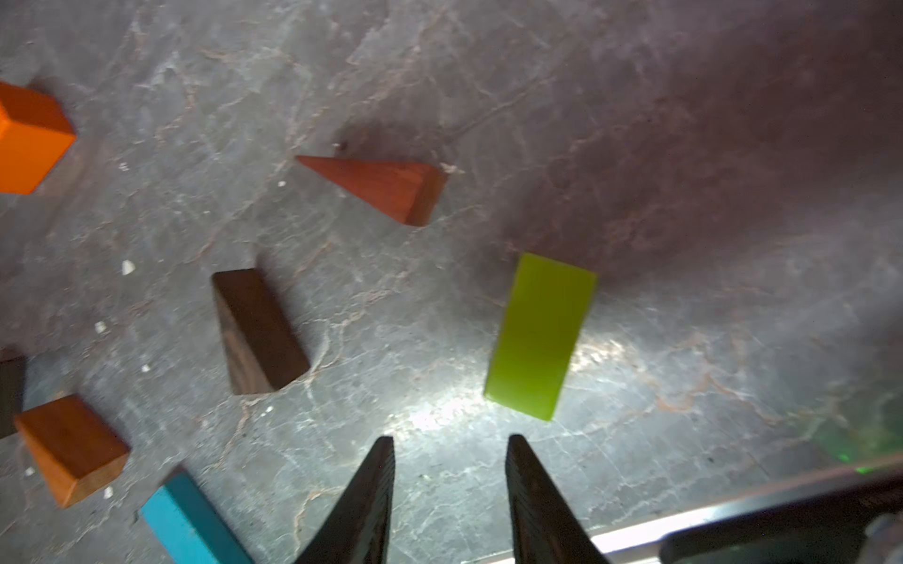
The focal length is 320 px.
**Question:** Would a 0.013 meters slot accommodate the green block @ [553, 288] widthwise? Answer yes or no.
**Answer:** No

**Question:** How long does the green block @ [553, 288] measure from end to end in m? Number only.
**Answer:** 0.060

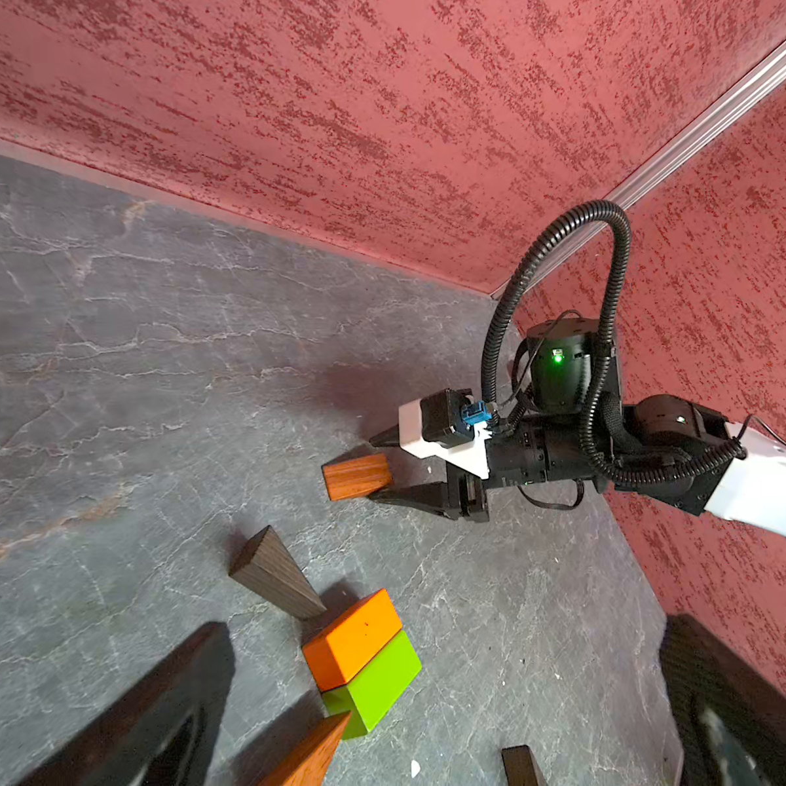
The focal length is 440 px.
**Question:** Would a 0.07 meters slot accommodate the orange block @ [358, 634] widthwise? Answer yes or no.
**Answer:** Yes

